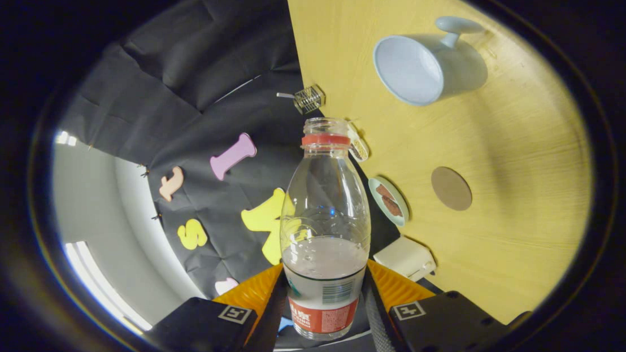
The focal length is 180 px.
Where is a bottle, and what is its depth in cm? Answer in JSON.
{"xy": [325, 210], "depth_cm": 10.0}
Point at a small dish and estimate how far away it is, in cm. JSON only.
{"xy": [377, 181], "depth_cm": 56.2}
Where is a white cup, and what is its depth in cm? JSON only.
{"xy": [430, 68], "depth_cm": 9.4}
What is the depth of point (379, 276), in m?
0.108
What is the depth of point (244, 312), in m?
0.062
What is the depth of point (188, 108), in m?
0.765
